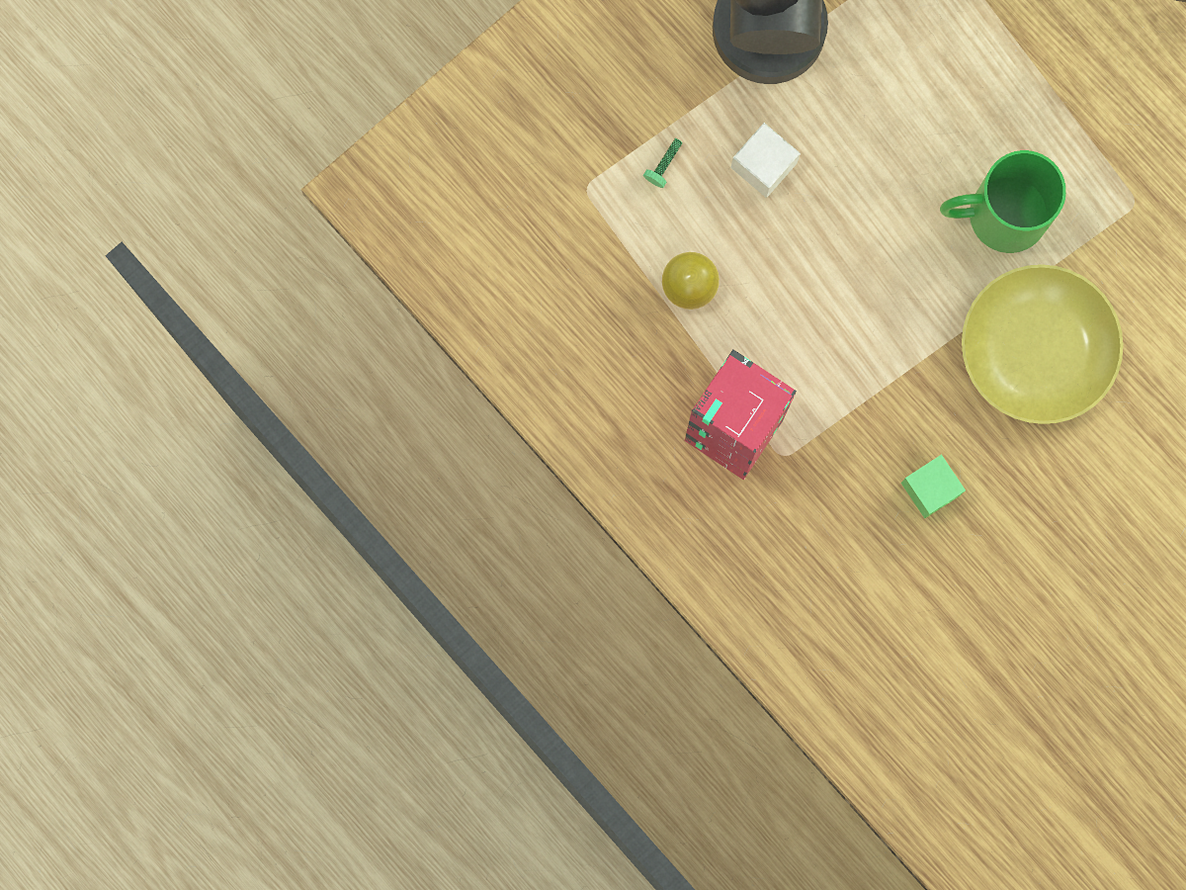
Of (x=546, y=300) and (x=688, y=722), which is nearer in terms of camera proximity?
(x=546, y=300)

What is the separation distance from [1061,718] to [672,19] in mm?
798

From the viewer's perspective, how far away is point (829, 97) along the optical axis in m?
2.937

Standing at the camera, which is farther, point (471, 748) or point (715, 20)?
point (471, 748)

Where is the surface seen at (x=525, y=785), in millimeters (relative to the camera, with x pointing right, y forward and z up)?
(-82, 3551, -414)

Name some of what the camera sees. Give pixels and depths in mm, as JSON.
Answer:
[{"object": "cube", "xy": [765, 160], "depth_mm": 2880}, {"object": "bolt", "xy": [662, 165], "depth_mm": 2911}]

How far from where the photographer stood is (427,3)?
3.683 metres

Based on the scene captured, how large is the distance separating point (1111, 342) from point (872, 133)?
0.318 m

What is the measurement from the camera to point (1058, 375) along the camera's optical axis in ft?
9.499

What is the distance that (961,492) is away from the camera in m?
2.841

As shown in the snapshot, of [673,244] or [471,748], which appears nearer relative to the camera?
[673,244]

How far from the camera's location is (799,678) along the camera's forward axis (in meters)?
2.859

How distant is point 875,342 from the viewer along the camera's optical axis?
114.31 inches

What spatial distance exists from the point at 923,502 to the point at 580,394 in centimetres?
35.5

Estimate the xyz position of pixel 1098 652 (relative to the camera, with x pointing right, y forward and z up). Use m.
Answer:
(0.496, 2.863, -0.203)

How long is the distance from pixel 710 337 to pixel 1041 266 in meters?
0.334

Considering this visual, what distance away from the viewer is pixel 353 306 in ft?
11.911

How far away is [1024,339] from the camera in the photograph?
290.0 centimetres
